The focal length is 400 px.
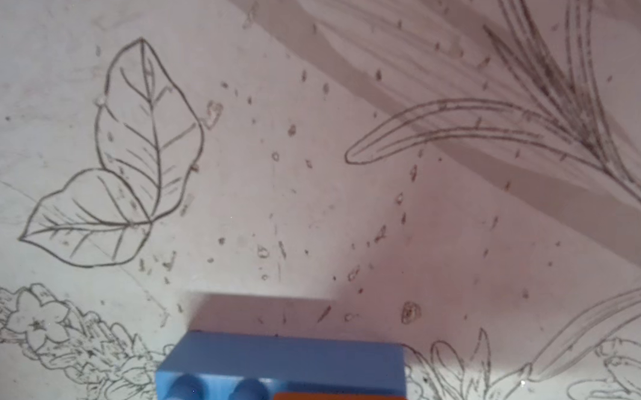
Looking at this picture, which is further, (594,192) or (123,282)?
(123,282)

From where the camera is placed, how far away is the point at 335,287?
0.361ft

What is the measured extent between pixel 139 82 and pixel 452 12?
0.076 m

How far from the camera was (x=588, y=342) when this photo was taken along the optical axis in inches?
4.06

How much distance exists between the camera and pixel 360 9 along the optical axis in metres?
0.096

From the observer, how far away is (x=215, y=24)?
101 millimetres

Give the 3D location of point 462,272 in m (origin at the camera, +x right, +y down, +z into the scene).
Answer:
(0.038, 0.018, 0.104)

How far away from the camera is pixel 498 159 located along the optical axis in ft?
0.321

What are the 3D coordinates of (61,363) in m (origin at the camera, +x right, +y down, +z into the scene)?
(-0.082, 0.049, 0.128)

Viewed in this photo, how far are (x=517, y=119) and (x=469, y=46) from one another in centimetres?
1.9

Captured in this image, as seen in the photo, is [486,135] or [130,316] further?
[130,316]

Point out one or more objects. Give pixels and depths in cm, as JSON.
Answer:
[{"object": "blue oblong brick", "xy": [218, 389], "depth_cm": 10.0}]

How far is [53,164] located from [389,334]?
10.2 cm

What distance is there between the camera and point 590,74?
3.61 inches

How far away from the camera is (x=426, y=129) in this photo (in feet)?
0.324

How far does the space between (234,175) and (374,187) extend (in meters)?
0.036

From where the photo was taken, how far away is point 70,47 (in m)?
0.107
